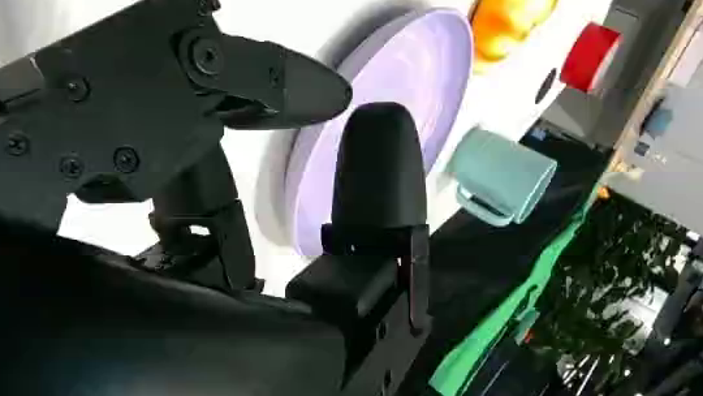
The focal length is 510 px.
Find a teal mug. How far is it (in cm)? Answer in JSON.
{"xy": [499, 175], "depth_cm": 54.0}
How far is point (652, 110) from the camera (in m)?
2.262
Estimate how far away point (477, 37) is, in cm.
41.4
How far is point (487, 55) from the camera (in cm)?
42.6
